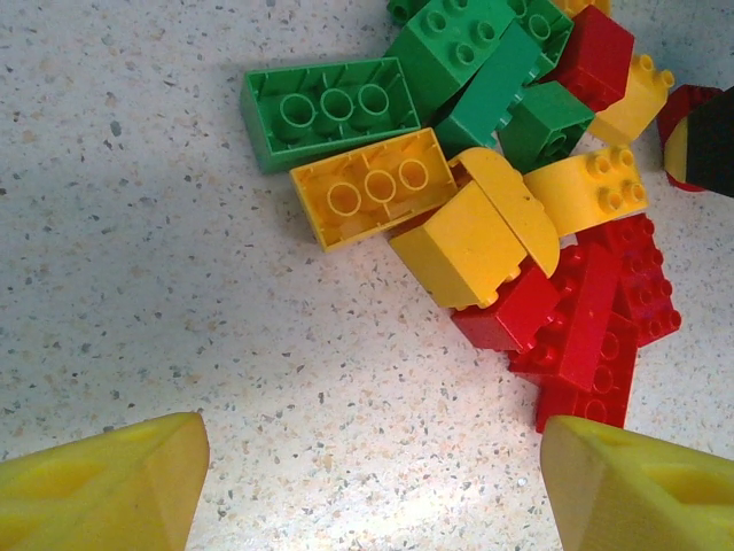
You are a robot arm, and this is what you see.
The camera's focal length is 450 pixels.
depth of the point at <465, 344>
A rough figure will do. -> Roughly 20 centimetres.
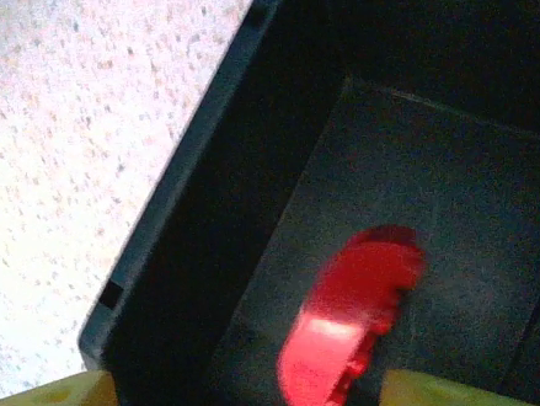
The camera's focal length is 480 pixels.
depth of the point at <84, 110>
A rough figure will do. -> Roughly 25 centimetres.
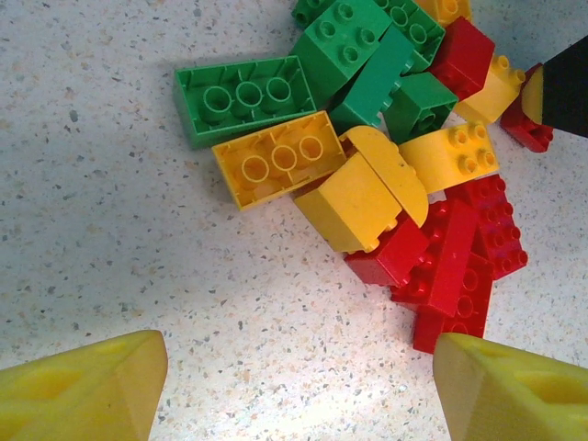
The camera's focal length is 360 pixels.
depth of the point at <270, 262>
A rough figure will do. -> Roughly 19 centimetres.
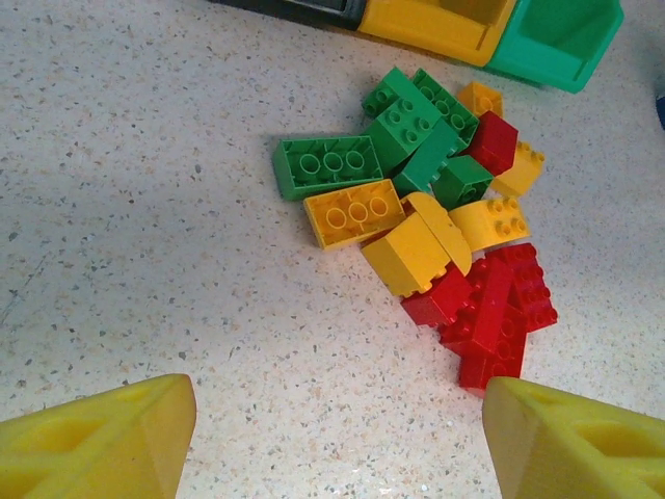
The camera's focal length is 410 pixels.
depth of the point at <419, 213>
A rough figure will do. -> Roughly 25 centimetres.
